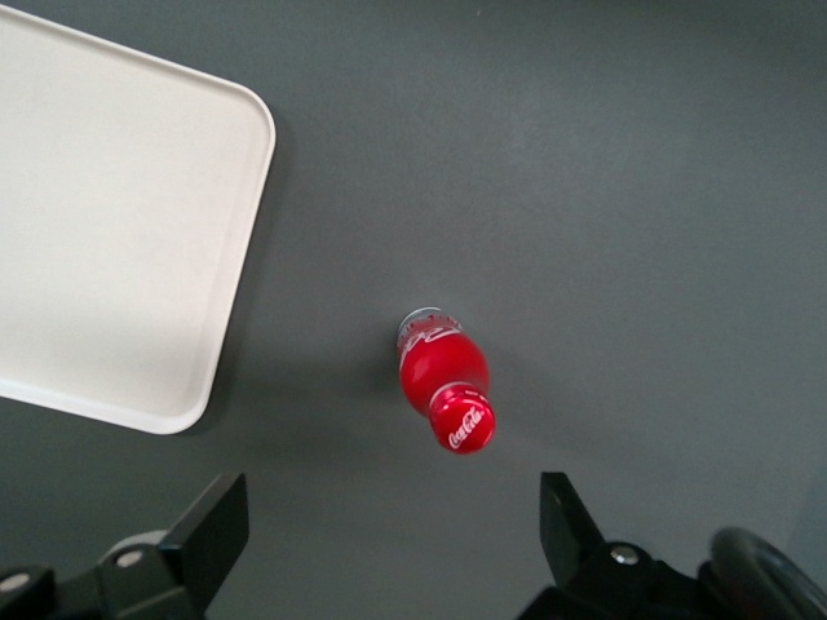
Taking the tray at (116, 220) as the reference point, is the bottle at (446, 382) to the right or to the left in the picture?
right

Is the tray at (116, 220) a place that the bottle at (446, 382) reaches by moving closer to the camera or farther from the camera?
farther

